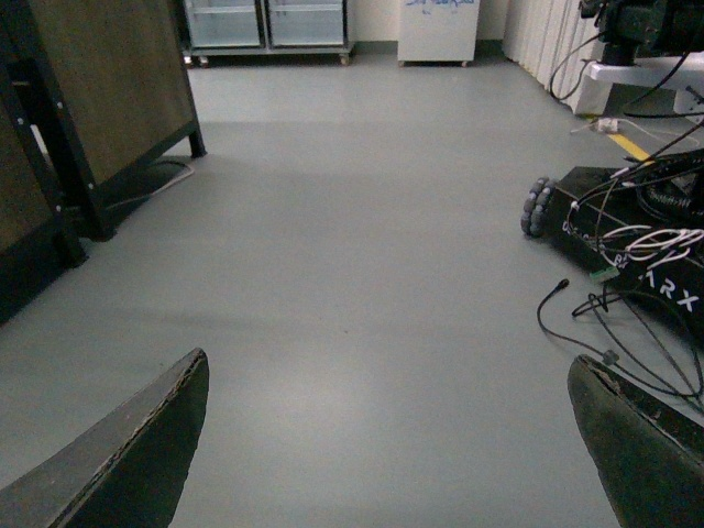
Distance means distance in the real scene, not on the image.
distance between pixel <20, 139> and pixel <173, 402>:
44.4 in.
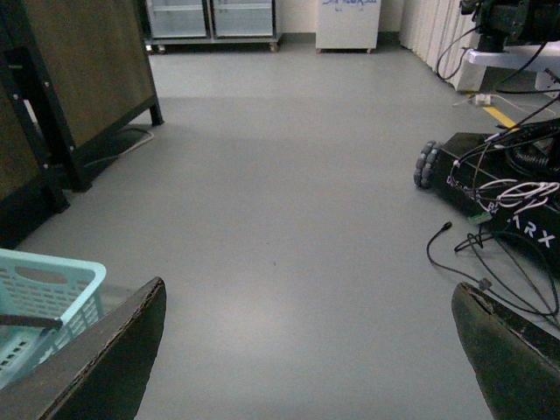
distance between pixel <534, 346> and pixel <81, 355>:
3.6 in.
